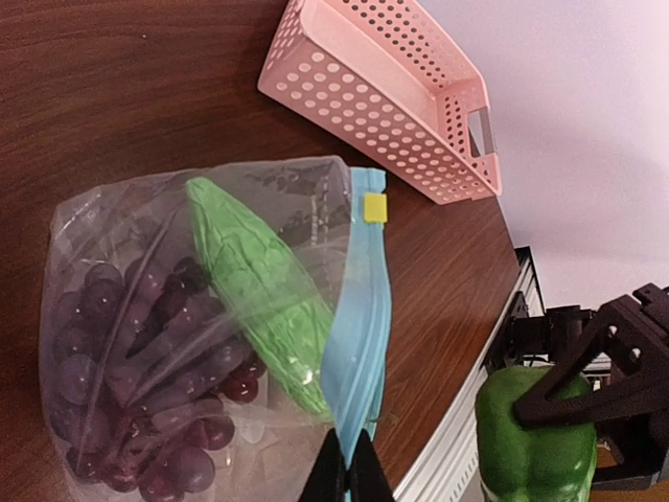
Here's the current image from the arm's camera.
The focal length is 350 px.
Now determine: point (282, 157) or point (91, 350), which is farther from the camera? Point (282, 157) is the more distant one.
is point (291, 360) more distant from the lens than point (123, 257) nope
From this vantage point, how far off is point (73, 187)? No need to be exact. Point (73, 187) sits about 164 millimetres away.
